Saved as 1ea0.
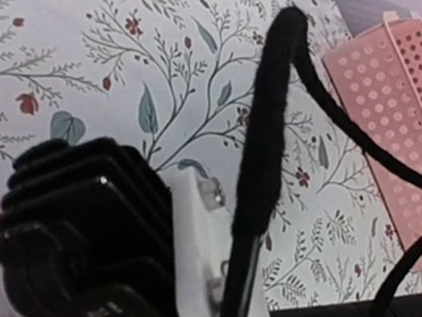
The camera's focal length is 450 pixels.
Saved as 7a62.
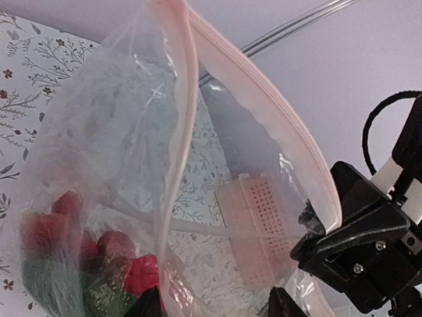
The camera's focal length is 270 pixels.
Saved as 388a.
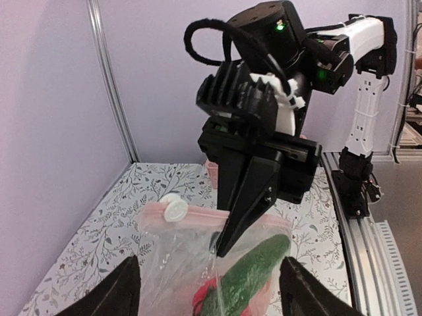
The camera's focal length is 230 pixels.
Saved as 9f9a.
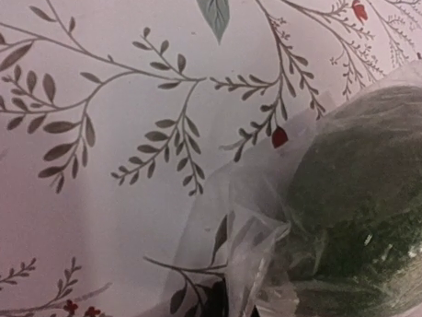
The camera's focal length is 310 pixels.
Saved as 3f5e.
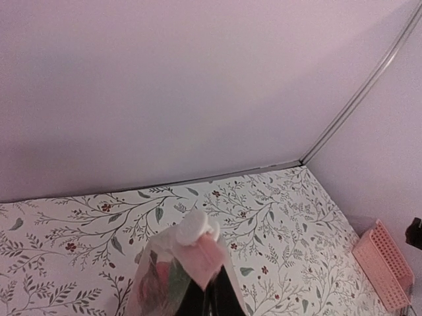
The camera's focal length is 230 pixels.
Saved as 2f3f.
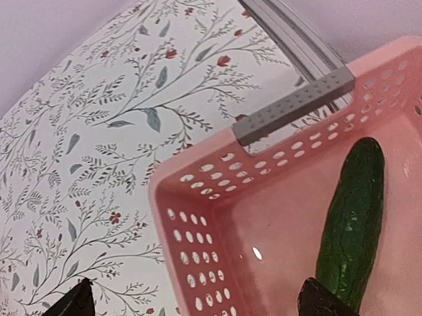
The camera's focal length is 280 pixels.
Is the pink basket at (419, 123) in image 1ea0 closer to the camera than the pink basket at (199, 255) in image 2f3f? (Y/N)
N

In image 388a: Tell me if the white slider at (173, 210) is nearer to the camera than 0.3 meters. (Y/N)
Y

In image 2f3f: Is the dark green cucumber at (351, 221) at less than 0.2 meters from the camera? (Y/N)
Y

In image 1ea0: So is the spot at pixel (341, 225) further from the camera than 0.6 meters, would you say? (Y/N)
N

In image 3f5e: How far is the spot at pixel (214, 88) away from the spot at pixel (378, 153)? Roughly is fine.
0.69 meters

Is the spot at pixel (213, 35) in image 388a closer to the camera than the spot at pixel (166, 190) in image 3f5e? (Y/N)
N

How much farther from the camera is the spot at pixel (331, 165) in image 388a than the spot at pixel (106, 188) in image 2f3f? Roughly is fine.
0.37 meters

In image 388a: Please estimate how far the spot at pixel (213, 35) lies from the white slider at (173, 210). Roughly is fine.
0.63 meters

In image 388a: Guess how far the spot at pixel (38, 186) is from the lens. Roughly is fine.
0.47 meters

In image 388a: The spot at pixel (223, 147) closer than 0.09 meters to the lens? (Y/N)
N

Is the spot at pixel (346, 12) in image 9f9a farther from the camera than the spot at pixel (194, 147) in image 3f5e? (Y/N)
N

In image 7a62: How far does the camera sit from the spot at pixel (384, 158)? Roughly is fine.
0.63 meters

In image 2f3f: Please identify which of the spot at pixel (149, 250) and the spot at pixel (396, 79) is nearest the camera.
the spot at pixel (396, 79)

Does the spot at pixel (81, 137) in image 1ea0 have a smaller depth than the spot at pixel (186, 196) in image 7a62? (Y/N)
Y

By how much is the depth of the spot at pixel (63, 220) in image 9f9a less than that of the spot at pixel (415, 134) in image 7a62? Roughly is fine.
0.05 meters

